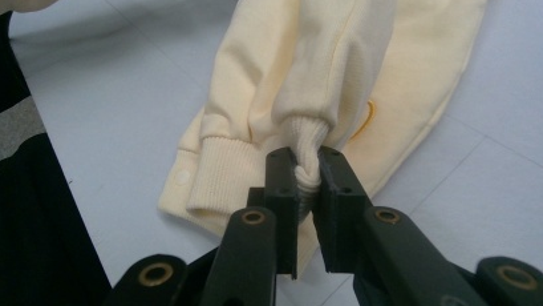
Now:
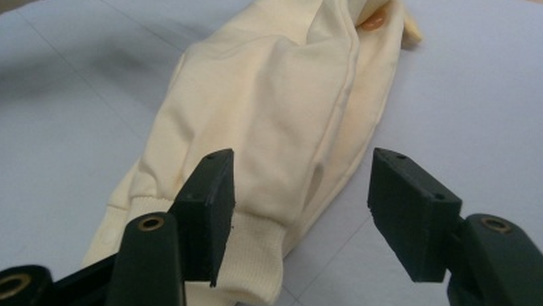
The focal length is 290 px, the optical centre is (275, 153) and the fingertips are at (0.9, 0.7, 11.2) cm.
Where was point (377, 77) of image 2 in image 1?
[463, 21]
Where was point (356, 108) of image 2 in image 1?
[437, 55]
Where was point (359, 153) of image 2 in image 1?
[443, 102]
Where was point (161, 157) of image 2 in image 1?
[229, 97]
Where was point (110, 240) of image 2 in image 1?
[184, 182]
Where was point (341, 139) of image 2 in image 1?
[421, 87]
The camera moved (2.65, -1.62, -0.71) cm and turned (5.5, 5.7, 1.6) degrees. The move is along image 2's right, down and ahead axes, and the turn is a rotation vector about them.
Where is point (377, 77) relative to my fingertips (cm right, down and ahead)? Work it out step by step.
Same point in image 1: (463, 21)
Lens distortion: small
Without the rotation = (463, 21) rotated by (-5.5, -5.7, -1.6) degrees = (415, 55)
Disparity in x = 415 - 377 = 38 px
Pixels from centre = 415 - 275 = 140 px
Depth = (focal length * move right - pixels from centre * move ahead) / disparity = (290 * 2.65 - 140 * (-0.71)) / 38 = (768.5 - (-99.4)) / 38 = 867.9 / 38 = 22.8 cm
Right of the camera = (x - centre x) * depth / focal length = (377 - 275) * 22.8 / 290 = 8.0 cm
Down from the camera = (y - centre y) * depth / focal length = (77 - 153) * 22.8 / 290 = -6.0 cm
From the fingertips = (right, down, depth) - fingertips = (8.0, -6.0, 22.8) - (0.9, 0.7, 11.2) = (7.1, -6.7, 11.6) cm
Between the fingers? no
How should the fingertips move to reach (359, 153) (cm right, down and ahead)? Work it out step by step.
Same point in image 1: (443, 102)
Lens distortion: small
Without the rotation = (443, 102) rotated by (-5.5, -5.7, -1.6) degrees = (404, 128)
Disparity in x = 404 - 359 = 45 px
Pixels from centre = 404 - 275 = 129 px
Depth = (focal length * move right - pixels from centre * move ahead) / disparity = (290 * 2.65 - 129 * (-0.71)) / 45 = (768.5 - (-91.59)) / 45 = 860.09 / 45 = 19.1 cm
Right of the camera = (x - centre x) * depth / focal length = (359 - 275) * 19.1 / 290 = 5.5 cm
Down from the camera = (y - centre y) * depth / focal length = (153 - 153) * 19.1 / 290 = 0.0 cm
From the fingertips = (right, down, depth) - fingertips = (5.5, 0.0, 19.1) - (0.9, 0.7, 11.2) = (4.6, -0.7, 7.9) cm
Between the fingers? no
